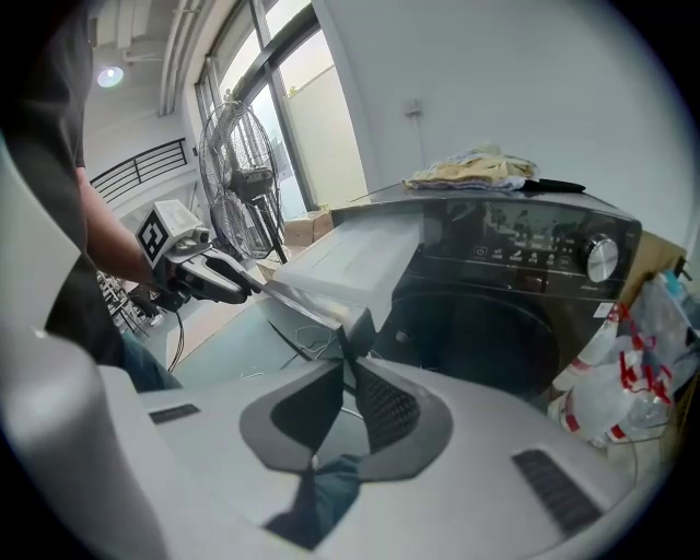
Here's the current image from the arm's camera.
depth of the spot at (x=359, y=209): 31 centimeters
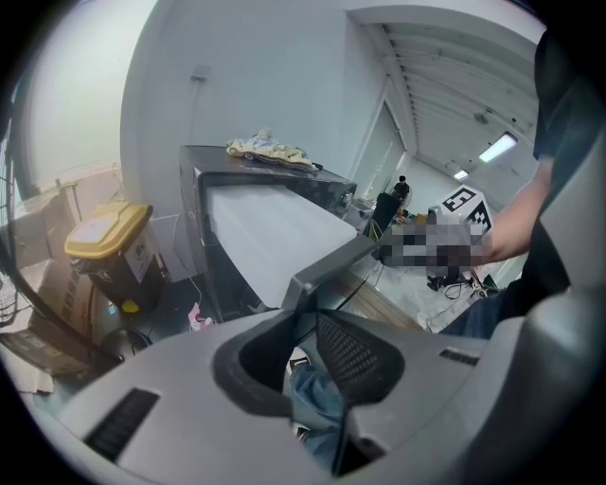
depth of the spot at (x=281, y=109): 78 centimeters
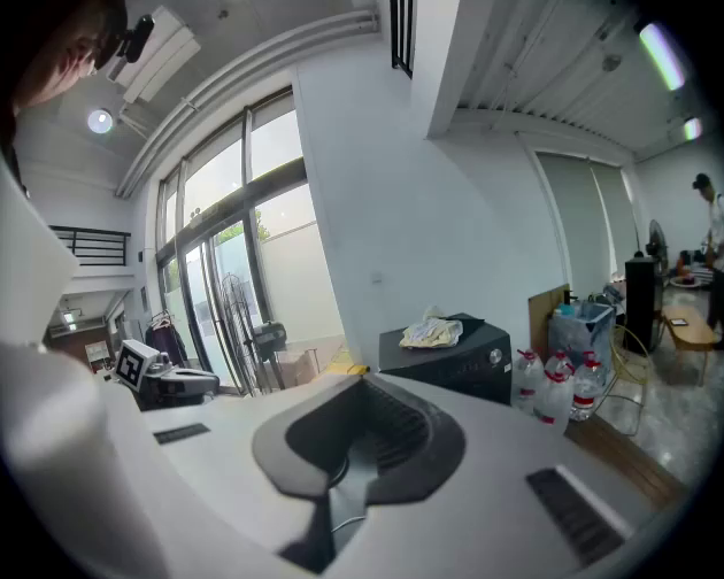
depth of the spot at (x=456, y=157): 124 centimeters
